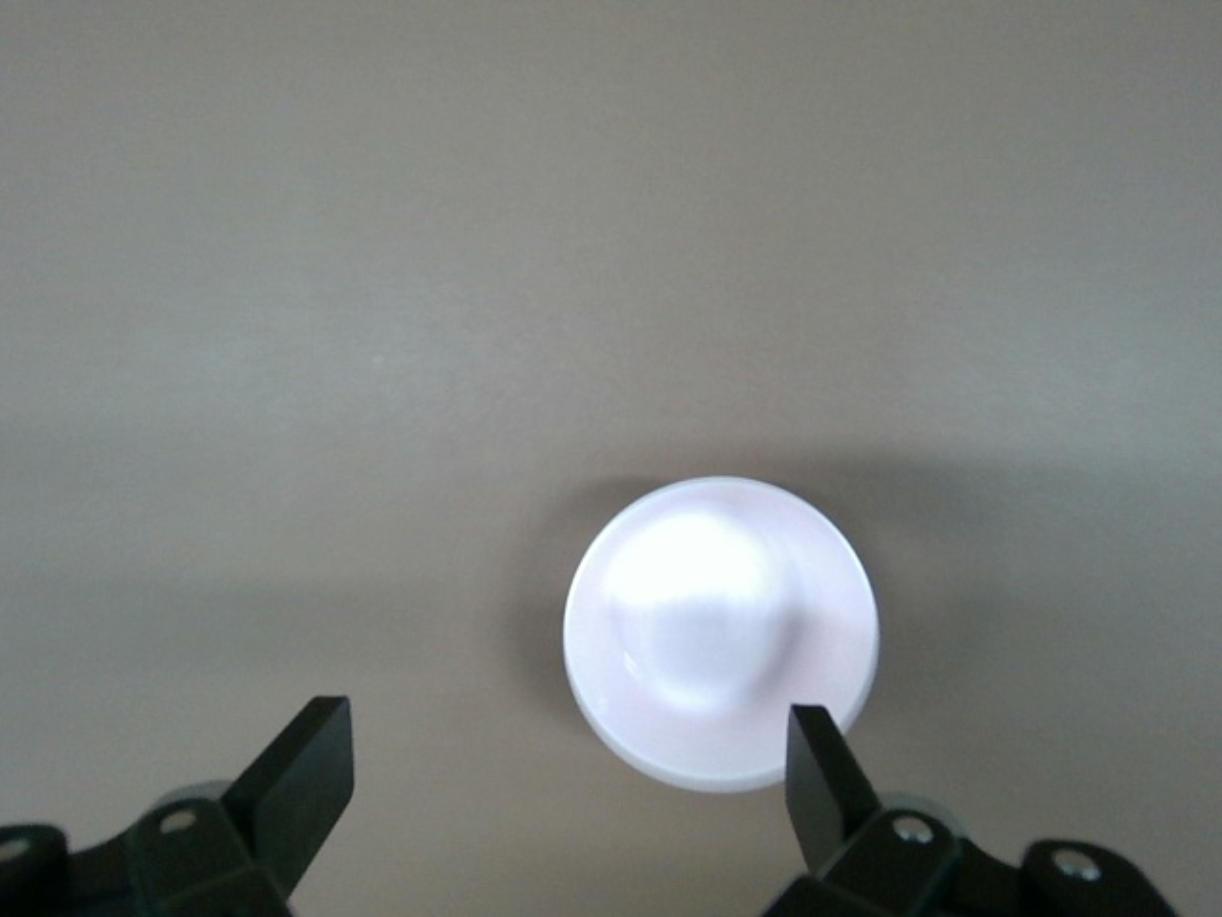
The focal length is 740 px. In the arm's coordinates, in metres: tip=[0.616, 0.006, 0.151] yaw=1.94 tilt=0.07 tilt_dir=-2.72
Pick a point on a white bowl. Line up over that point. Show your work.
White bowl: at (718, 610)
Spot straight below the gripper: (593, 613)
Error right in the image ≈ 0.053 m
Error up in the image ≈ -0.002 m
Image right, in the arm's axes = (cos(yaw), sin(yaw)) = (cos(1.94), sin(1.94)) = (-0.361, 0.933)
Image up, in the arm's axes = (-sin(yaw), cos(yaw)) = (-0.933, -0.361)
Move = error right × image right + error up × image up = 0.053 × (-0.361, 0.933) + (-0.002) × (-0.933, -0.361) = (-0.017, 0.050) m
Goal = tip + move = (0.616, 0.006) + (-0.017, 0.050) = (0.599, 0.056) m
Length of the move = √((-0.017)² + 0.050²) = 0.053 m
Lined up to begin with (within 0.02 m)? 0.053 ≥ 0.02, so no
